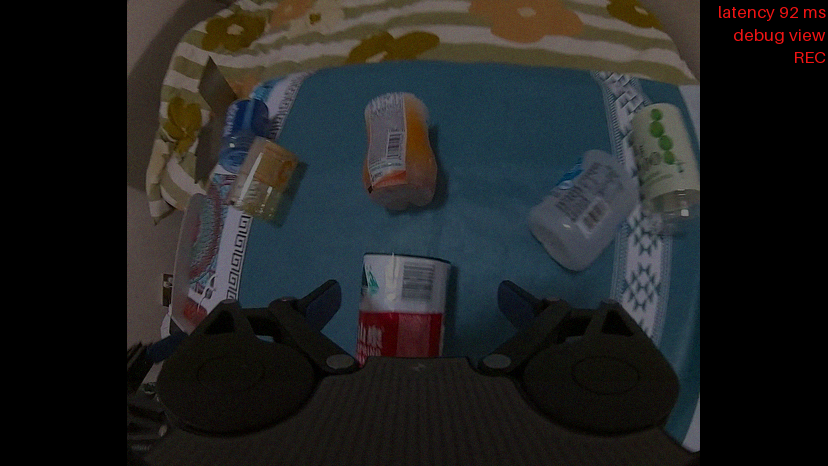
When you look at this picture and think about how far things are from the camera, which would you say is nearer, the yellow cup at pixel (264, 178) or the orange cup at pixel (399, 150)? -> the orange cup
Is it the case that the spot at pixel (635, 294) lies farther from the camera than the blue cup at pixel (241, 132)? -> no
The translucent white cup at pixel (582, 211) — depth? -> 14.4 centimeters
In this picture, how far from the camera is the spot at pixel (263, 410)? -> 3.6 centimeters
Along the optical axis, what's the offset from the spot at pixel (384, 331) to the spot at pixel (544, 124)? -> 6.8 centimeters
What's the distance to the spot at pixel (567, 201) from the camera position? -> 15.1 centimeters
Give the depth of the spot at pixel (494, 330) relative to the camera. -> 19.6 centimeters
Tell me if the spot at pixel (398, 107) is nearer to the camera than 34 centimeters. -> yes
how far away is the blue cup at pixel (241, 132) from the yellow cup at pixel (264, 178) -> 8.6 centimeters
